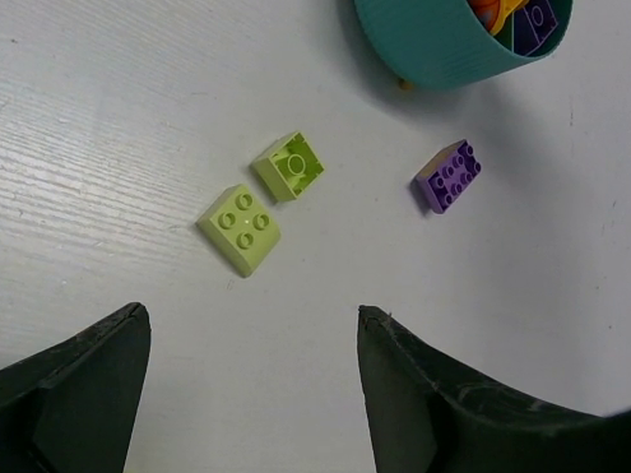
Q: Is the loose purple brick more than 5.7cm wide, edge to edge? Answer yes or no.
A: No
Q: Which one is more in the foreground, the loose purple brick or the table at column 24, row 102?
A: table
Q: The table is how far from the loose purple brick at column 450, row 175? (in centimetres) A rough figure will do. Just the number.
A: 30
